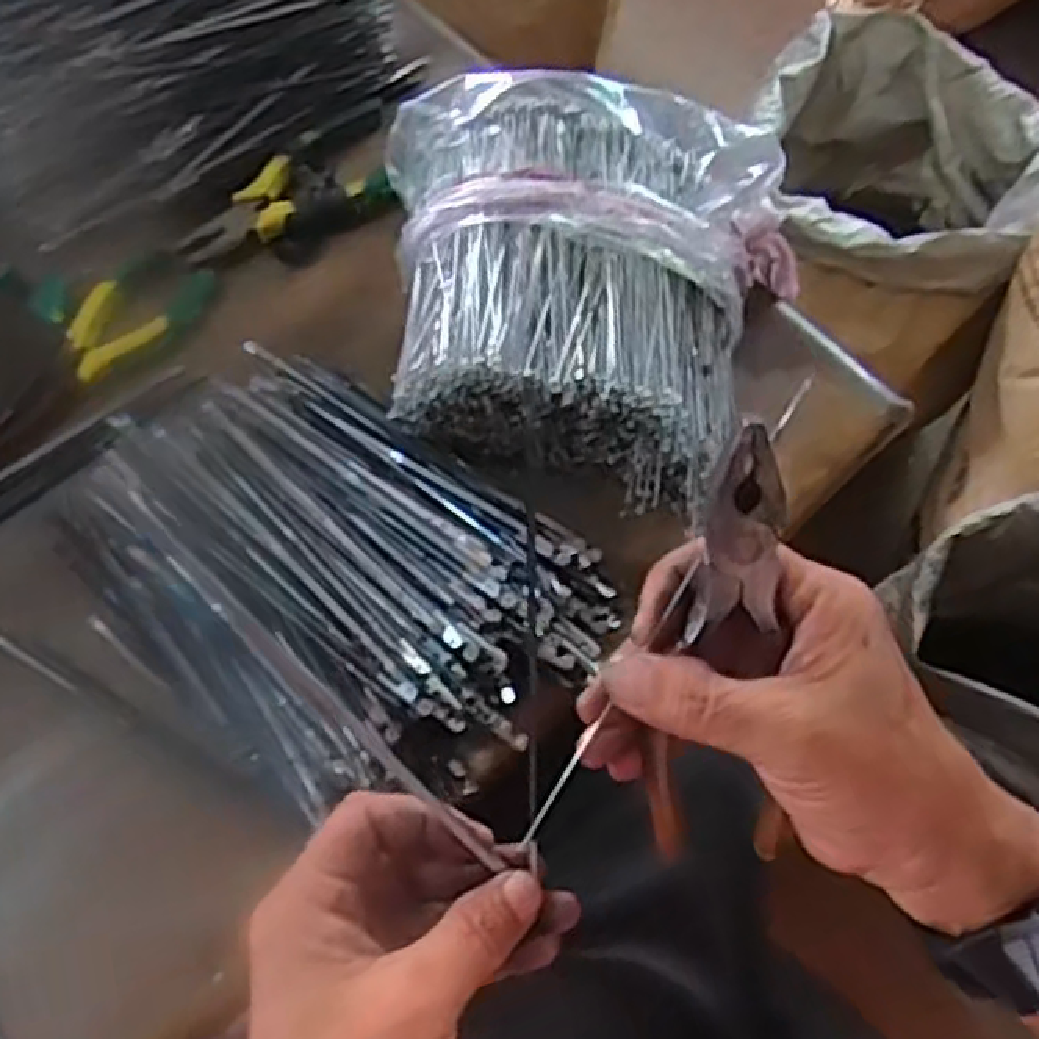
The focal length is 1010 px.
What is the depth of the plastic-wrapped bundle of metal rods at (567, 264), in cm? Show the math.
Edge pixels: (627, 83), (627, 508)
Real size ≈ 22.1 cm
Size in the image = 508 - 83 = 425 px
Depth = focal length * real size / size in the image = 1010 * 22.1 / 425 = 52.5 cm
